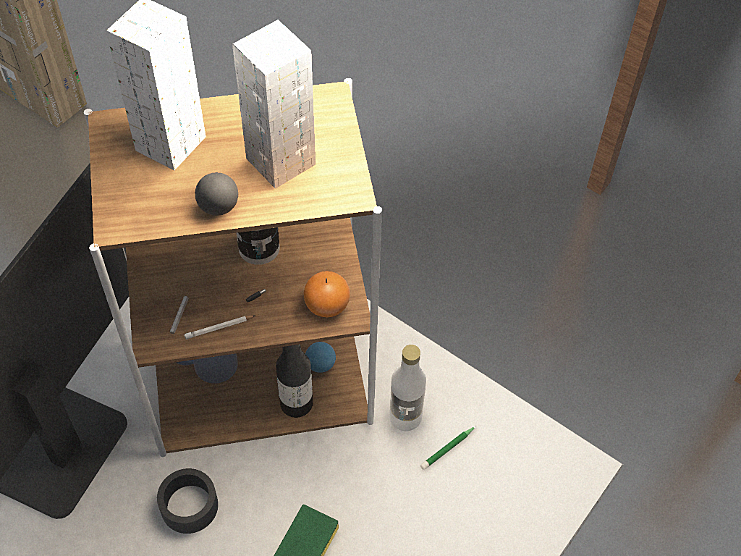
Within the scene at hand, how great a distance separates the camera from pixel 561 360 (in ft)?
9.84

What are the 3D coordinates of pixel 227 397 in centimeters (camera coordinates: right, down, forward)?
(-26.1, 21.8, 199.2)

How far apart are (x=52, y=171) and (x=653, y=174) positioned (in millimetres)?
1855

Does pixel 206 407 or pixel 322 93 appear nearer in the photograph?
pixel 322 93

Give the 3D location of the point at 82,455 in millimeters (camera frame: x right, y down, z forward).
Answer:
(-508, 314, 1923)

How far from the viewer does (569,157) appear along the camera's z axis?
134.26 inches

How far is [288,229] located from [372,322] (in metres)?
0.25

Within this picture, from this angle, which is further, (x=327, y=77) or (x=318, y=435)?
(x=327, y=77)

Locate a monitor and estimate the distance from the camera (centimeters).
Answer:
[48,355], 176.1 centimeters

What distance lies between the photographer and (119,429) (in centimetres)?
195.2

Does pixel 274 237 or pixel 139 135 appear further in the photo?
pixel 274 237

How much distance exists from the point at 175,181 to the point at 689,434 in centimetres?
186.8

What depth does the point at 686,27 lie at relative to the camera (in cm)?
374.5

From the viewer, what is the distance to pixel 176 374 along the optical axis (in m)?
2.02

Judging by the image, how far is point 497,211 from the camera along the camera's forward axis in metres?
3.29

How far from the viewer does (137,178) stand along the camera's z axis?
1.48 metres

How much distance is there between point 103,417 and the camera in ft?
6.45

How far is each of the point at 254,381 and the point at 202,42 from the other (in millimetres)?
1961

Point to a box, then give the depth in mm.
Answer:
[276, 102], 1345 mm
